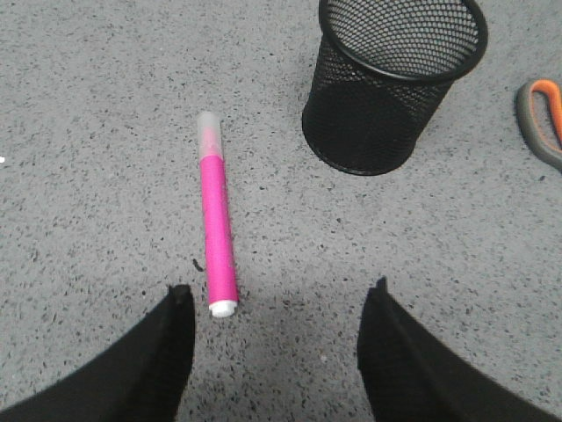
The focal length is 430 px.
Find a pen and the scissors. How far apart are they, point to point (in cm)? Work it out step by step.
Pen: pixel (216, 226), depth ~ 24.9 cm
Scissors: pixel (543, 113), depth ~ 32.4 cm
Offset across the image ~ 24.4 cm
Depth offset = 32.4 - 24.9 = 7.5 cm
Distance = sqrt(offset across the image**2 + depth offset**2) = sqrt(24.4**2 + 7.5**2) = 25.5 cm
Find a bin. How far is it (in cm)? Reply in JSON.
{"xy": [392, 78], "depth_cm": 20.6}
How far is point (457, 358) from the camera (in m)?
0.082
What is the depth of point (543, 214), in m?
0.285
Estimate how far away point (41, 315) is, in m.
0.231
